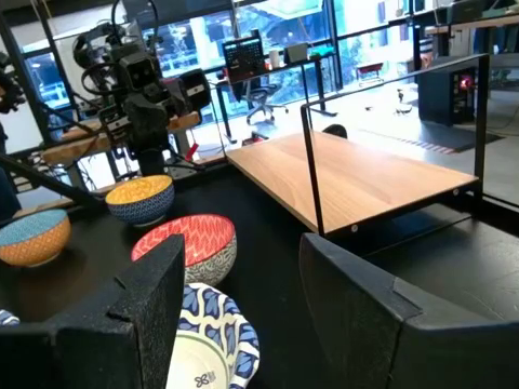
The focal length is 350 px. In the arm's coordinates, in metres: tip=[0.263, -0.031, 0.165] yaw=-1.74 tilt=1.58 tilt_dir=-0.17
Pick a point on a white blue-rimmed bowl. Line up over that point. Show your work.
White blue-rimmed bowl: pixel (215, 357)
Going straight down, the gripper lands: below the image
Offset right in the image ≈ -0.051 m
Offset up in the image ≈ 0.133 m
Image right, in the arm's axes = (cos(yaw), sin(yaw)) = (cos(-1.74), sin(-1.74)) = (-0.168, -0.986)
Image up, in the arm's axes = (-sin(yaw), cos(yaw)) = (0.986, -0.168)
Move = offset right · image right + offset up · image up = -0.051 · (-0.168, -0.986) + 0.133 · (0.986, -0.168) = (0.140, 0.028) m
New position = tip + move = (0.263, -0.031) + (0.140, 0.028) = (0.403, -0.003) m
Distance to move = √(0.140² + 0.028²) = 0.143 m
Lined up already (within 0.02 m)? 0.143 ≥ 0.02, so no
